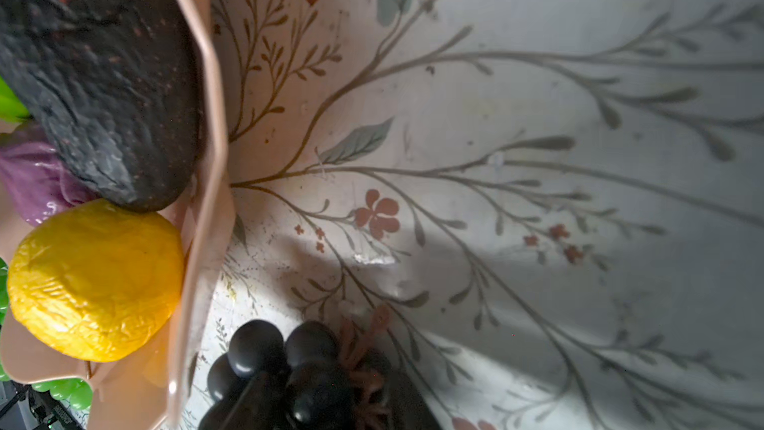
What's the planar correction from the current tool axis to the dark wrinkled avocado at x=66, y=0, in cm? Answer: 7.0 centimetres to the left and 9.2 centimetres up
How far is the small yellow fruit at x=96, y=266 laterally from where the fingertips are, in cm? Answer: 7.6 centimetres to the left
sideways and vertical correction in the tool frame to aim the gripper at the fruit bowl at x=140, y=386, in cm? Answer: 7.4 centimetres to the left and 2.7 centimetres down
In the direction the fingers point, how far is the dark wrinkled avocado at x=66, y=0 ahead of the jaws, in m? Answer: 0.037 metres
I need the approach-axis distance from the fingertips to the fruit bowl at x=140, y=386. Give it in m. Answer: 0.022 metres
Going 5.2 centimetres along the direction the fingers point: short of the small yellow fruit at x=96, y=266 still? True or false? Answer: false
